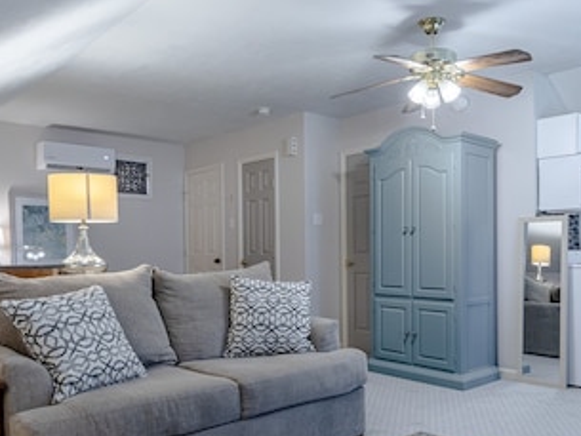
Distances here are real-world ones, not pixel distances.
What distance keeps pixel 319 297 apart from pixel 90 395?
3576mm

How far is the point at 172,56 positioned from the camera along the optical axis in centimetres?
402

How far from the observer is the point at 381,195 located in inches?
189

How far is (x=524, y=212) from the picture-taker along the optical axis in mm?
4420

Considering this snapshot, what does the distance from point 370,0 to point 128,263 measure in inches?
176

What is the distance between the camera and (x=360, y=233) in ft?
17.9

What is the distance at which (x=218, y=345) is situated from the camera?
3.13 metres

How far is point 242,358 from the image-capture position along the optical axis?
3.03 m

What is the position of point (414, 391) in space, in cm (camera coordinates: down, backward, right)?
(123, -412, 88)

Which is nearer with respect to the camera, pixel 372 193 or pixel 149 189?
pixel 372 193

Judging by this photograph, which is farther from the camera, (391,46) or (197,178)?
(197,178)

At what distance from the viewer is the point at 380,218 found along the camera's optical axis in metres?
4.80

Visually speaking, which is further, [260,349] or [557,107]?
[557,107]

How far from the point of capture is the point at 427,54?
10.7 feet

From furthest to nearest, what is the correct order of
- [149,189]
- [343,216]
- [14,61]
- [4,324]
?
[149,189] > [343,216] > [14,61] > [4,324]

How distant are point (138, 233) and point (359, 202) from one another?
8.65 ft

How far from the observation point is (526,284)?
4404 mm

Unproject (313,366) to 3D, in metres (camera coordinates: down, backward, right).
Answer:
(0.73, -2.88, 0.12)

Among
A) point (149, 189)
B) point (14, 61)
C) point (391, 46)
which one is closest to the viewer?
point (14, 61)

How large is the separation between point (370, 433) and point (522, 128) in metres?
2.59

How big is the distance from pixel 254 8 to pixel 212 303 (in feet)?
5.22

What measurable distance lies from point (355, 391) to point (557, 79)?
301 centimetres

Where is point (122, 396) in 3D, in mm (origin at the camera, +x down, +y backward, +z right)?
(692, -2288, -640)
